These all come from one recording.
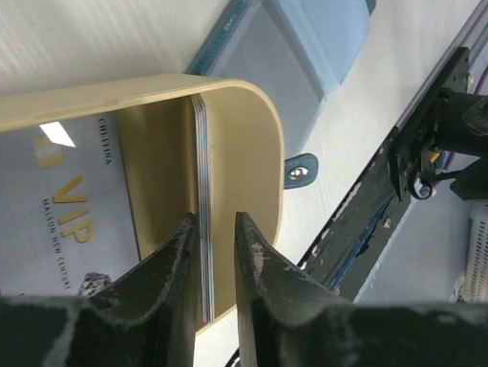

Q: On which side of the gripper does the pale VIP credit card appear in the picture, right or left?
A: left
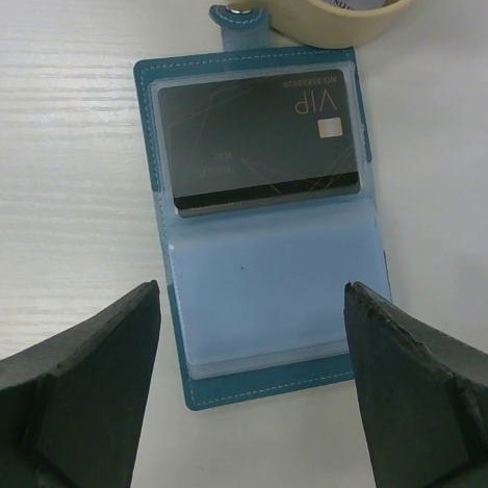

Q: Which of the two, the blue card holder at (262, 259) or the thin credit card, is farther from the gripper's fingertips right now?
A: thin credit card
